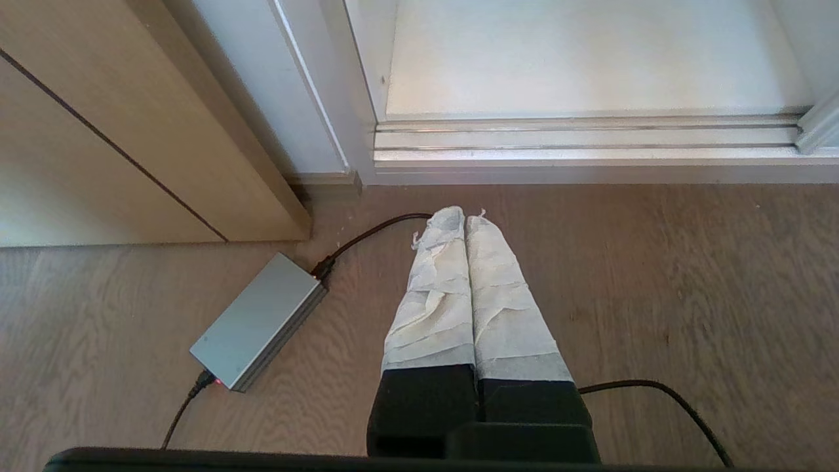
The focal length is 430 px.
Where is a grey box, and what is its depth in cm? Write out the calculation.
Position in the image: (237, 346)
Endpoints: (213, 374), (306, 272)
Span in the image = sqrt((306 - 213)**2 + (374 - 272)**2) = 138 px
Actual span ~ 20.5 cm
Distance from the camera = focal length * actual span / span in the image = 430 * 20.5 / 138 = 63.9 cm
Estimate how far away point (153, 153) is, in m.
0.530
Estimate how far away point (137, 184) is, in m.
0.596
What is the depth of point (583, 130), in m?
0.772
